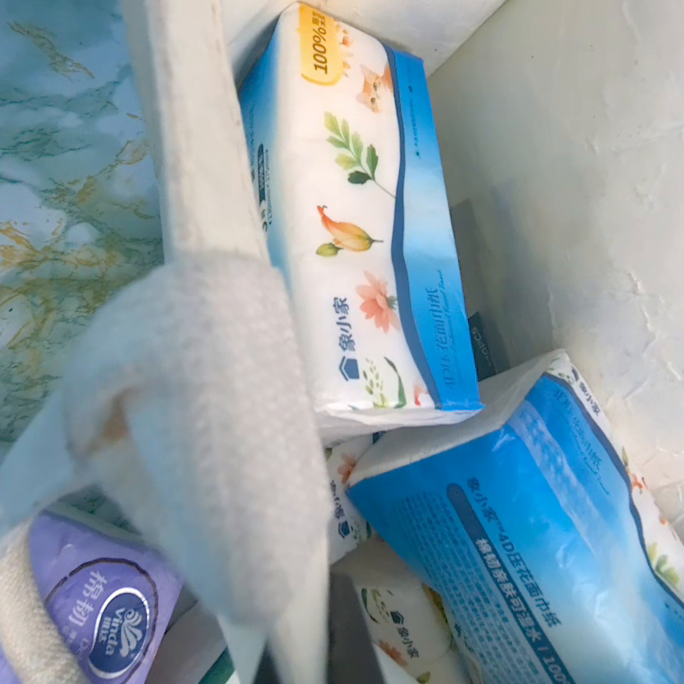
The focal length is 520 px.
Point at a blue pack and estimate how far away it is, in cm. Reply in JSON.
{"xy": [606, 659], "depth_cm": 18.4}
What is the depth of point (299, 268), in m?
0.16
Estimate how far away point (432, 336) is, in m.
0.17
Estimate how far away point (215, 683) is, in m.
0.07
